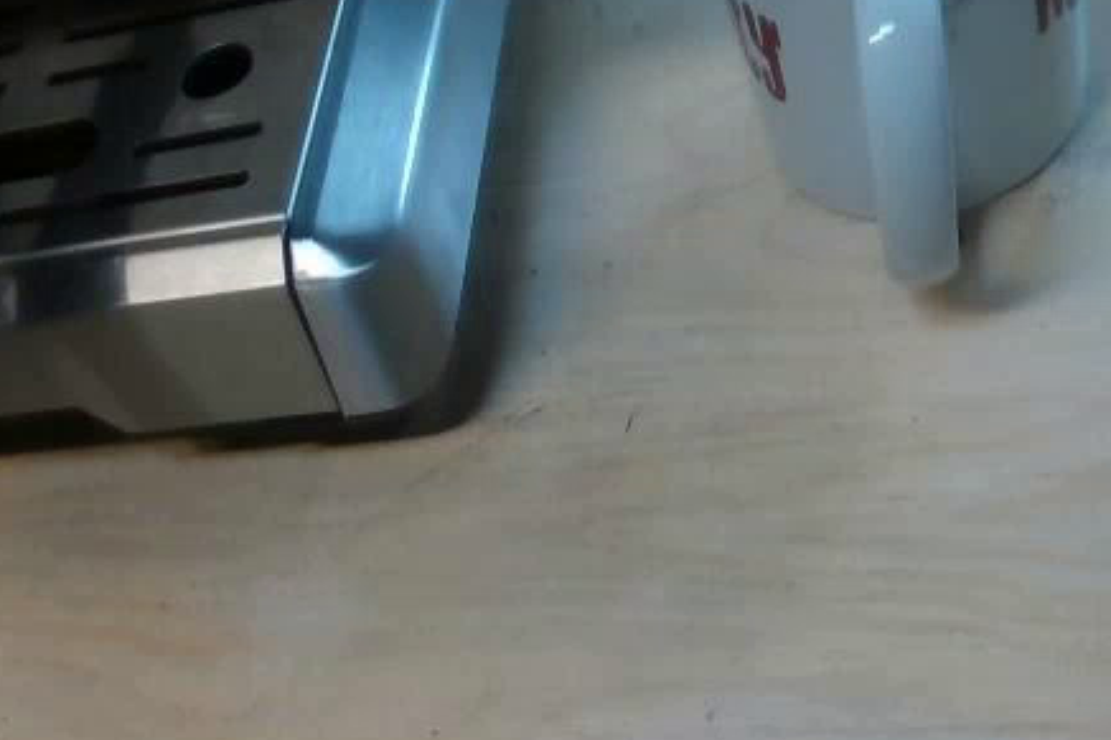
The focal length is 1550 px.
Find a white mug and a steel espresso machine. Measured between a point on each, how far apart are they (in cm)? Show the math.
White mug: pixel (913, 90), depth ≈ 30.1 cm
Steel espresso machine: pixel (169, 194), depth ≈ 36.1 cm
Difference in the image plane ≈ 16.3 cm
Depth difference = 36.1 − 30.1 = 6.0 cm
Total distance = √(difference in the image plane² + depth difference²) = √(16.3² + 6.0²) = 17.4 cm
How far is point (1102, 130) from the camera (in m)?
0.372
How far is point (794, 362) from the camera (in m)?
0.360
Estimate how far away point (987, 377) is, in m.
0.344
